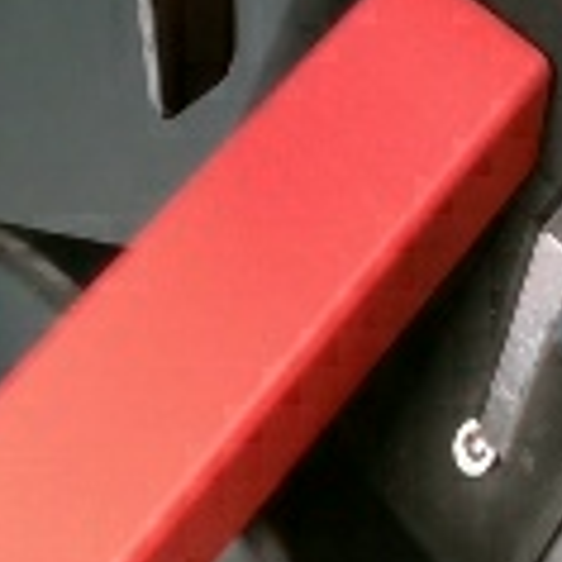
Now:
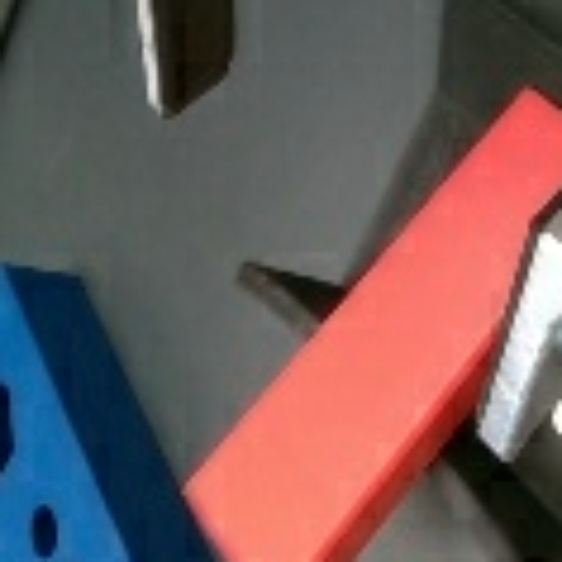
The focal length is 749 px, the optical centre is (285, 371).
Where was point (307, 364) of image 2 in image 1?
[35, 378]
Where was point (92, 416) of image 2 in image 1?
out of view
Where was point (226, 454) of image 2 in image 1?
out of view
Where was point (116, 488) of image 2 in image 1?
out of view
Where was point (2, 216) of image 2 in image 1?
out of view
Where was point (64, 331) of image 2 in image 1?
out of view
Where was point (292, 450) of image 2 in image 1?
out of view
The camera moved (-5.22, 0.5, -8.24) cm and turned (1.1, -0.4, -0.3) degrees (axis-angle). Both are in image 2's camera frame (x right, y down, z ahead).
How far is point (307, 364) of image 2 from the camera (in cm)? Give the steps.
In image 1: (35, 378)
Lens distortion: small
With the camera's turn undone = (35, 378) rotated by (-1.1, 0.4, 0.3) degrees = (41, 391)
Parallax in x = 41 - 307 = -266 px
Pixels from centre = 41 - 285 = -244 px
Depth = (focal length × move right - pixels from centre × move ahead) / parallax = (749 × (-5.22) - (-244) × (-8.24)) / (-266) = (-3909.78 - 2010.56) / (-266) = -5920.34 / (-266) = 22.3 cm
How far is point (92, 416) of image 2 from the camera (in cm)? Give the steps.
In image 1: out of view, so can't triangulate
Depth by eye ≈ 34.8 cm
